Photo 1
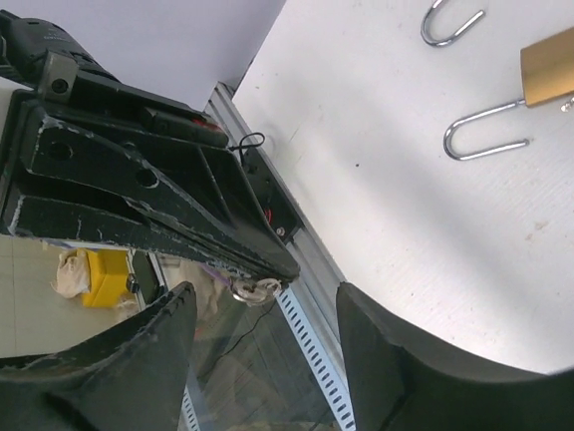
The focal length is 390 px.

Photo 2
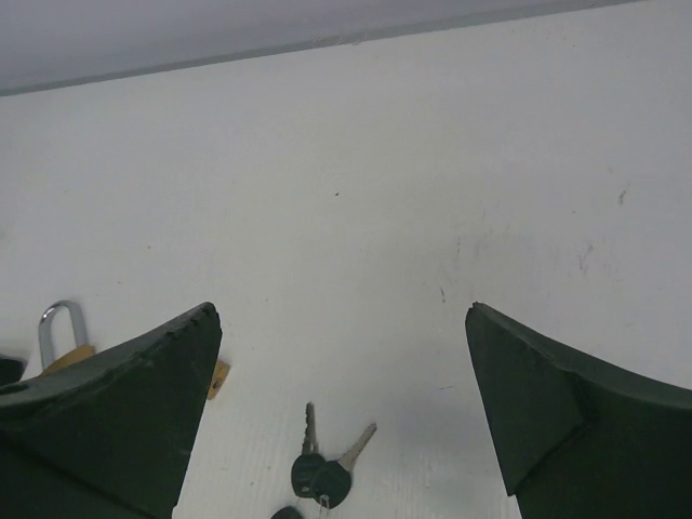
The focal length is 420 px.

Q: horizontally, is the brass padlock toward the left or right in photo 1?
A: right
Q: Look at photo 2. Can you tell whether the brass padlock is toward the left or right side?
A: left
